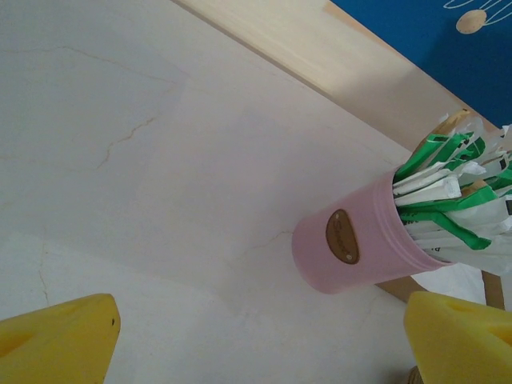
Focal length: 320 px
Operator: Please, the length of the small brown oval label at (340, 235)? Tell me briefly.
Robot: I make the small brown oval label at (340, 235) about 5.4 cm.
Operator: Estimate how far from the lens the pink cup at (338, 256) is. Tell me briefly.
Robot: It's about 32.7 cm away.
